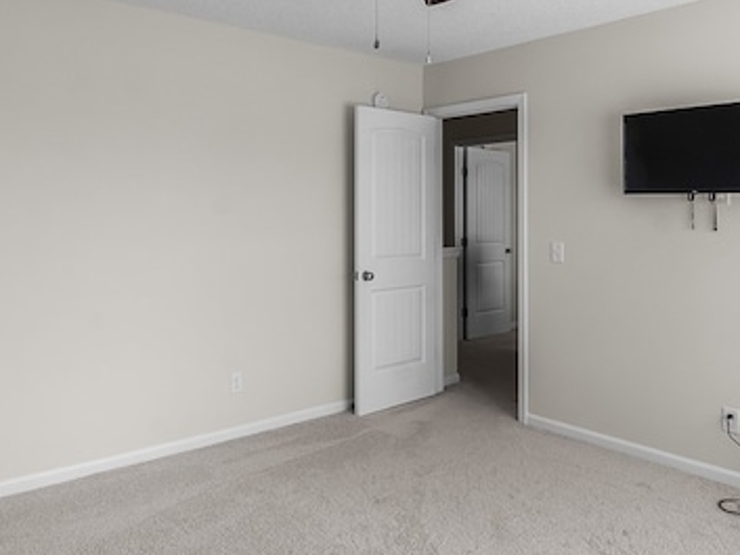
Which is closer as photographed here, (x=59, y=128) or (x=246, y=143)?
(x=59, y=128)

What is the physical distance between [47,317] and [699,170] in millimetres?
3214

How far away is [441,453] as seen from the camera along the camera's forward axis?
3.69m

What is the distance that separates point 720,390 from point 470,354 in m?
2.96

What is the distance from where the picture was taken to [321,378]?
433cm

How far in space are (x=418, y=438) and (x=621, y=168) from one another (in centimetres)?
191

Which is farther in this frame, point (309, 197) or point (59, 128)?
point (309, 197)

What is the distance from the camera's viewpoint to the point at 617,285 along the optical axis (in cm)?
371

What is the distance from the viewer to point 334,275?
433 cm

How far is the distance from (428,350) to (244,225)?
169cm

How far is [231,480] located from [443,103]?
283 cm

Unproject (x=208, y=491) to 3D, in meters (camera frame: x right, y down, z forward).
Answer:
(-0.77, 1.00, 3.17)

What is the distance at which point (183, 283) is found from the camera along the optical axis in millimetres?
3603

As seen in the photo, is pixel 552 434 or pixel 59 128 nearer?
pixel 59 128

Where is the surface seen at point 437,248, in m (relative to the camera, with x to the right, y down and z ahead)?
(0.47, -0.22, 4.73)

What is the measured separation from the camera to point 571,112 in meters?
3.82

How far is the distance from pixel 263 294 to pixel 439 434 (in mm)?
1336

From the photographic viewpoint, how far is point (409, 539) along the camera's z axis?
275 centimetres

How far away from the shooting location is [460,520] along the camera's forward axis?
9.58ft

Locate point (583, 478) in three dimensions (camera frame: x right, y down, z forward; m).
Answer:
(1.05, 0.98, 3.39)

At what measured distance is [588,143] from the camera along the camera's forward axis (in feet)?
12.4
